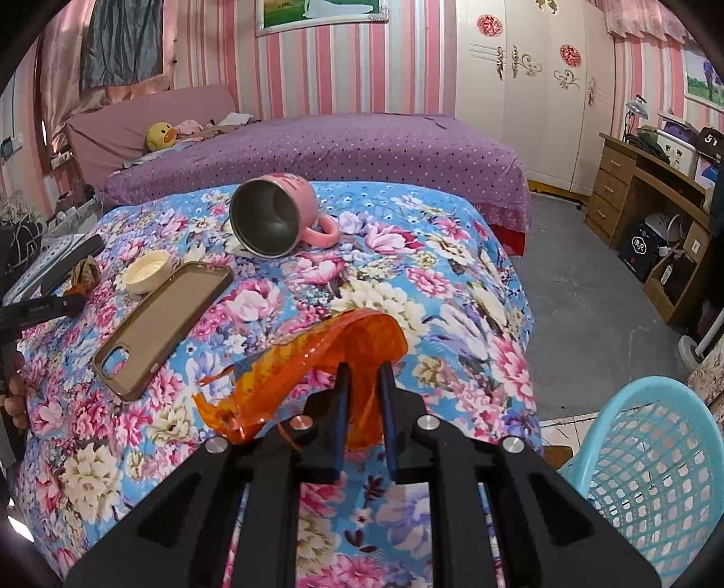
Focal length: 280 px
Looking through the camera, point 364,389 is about 10.8 cm away.
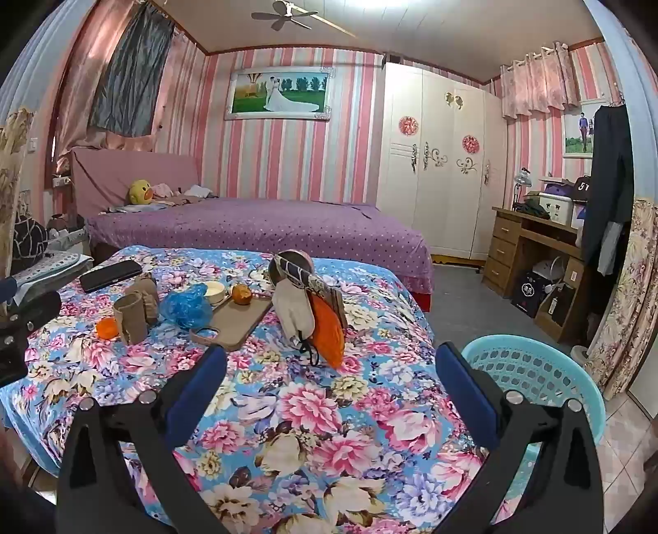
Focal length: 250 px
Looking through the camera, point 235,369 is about 24.5 cm away.
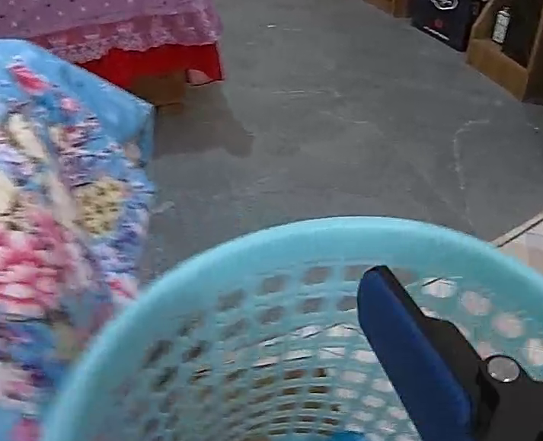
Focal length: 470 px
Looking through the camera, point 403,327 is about 9.8 cm away.
